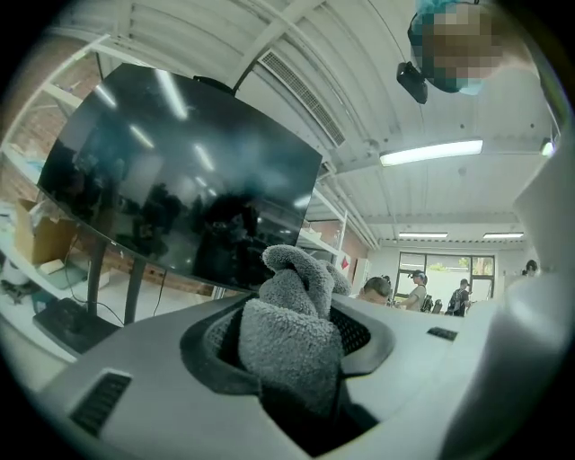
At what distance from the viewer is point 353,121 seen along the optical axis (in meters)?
1.373

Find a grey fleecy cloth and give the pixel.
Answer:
[291,338]

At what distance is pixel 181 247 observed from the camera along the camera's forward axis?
0.367 m

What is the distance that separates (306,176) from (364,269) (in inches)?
163.30

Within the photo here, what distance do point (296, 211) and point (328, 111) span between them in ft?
4.727

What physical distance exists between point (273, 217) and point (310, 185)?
0.813 ft

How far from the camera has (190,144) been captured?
1.223 ft

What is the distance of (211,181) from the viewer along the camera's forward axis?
41.7 cm

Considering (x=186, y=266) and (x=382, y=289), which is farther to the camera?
(x=382, y=289)

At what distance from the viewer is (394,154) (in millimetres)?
1181

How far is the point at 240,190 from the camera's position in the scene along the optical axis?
1.527ft

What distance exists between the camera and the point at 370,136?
4.777 feet

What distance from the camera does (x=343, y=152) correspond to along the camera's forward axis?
1.891m

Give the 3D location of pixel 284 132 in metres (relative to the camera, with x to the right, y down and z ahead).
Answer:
(-0.011, -0.440, 0.557)

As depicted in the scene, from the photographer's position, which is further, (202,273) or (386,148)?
(386,148)

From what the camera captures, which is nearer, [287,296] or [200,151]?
[287,296]

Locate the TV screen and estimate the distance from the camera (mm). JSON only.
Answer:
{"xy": [180, 198], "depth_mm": 368}

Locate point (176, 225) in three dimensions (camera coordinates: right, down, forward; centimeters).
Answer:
(-35.0, -0.3, 36.2)

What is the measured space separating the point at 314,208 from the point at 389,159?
1.091m
